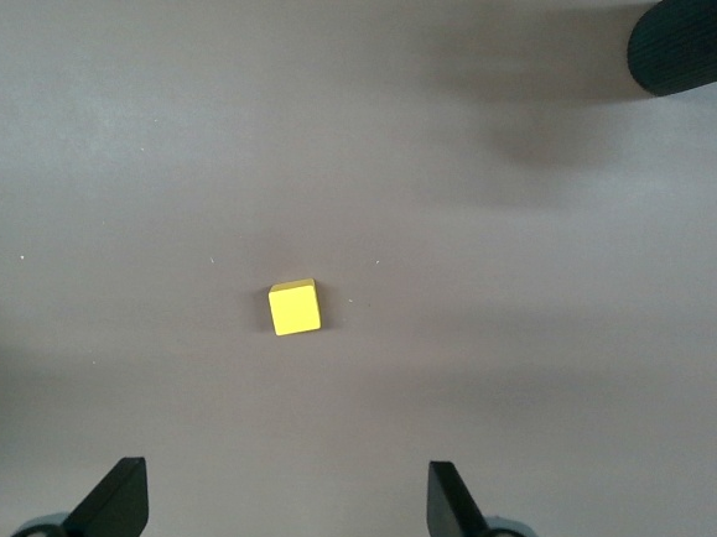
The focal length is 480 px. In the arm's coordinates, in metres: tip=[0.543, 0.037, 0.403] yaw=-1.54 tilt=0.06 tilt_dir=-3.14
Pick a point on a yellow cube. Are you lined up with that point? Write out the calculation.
Yellow cube: pixel (294, 300)
Where the gripper would land: (310, 296)
Error right in the image ≈ -0.018 m
Error up in the image ≈ -0.003 m
Image right, in the arm's axes = (cos(yaw), sin(yaw)) = (cos(-1.54), sin(-1.54)) = (0.031, -1.000)
Image up, in the arm's axes = (-sin(yaw), cos(yaw)) = (1.000, 0.031)
Move = error right · image right + error up · image up = -0.018 · (0.031, -1.000) + (-0.003) · (1.000, 0.031) = (-0.004, 0.018) m
Goal = tip + move = (0.543, 0.037) + (-0.004, 0.018) = (0.539, 0.055) m
Length of the move = √((-0.004)² + 0.018²) = 0.018 m
Lined up (within 0.02 m)? 0.018 < 0.02, so yes
